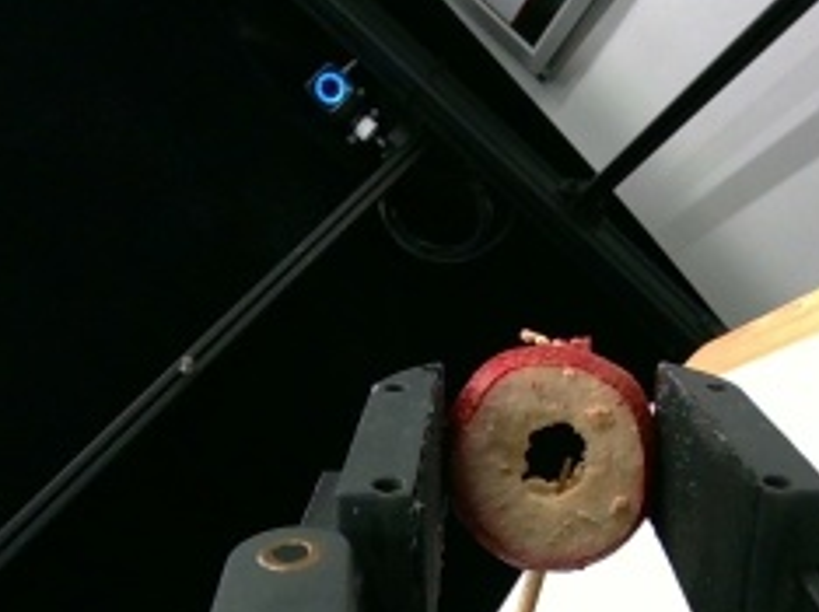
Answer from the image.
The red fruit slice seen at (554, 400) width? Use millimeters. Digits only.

24

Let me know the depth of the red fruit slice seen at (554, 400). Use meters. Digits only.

0.092

